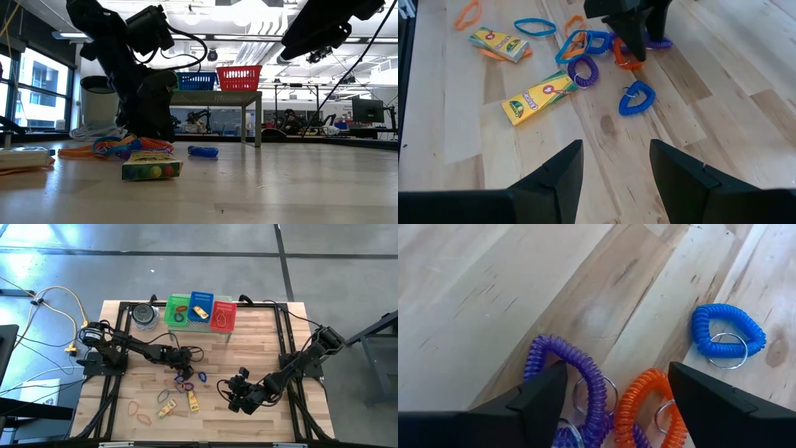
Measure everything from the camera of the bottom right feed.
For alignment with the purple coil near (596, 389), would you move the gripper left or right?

left

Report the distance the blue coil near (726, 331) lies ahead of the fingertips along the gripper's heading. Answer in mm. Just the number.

38

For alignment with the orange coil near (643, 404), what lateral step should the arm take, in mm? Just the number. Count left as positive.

-16

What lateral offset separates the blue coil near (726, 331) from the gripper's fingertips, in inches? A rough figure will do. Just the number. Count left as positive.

-3

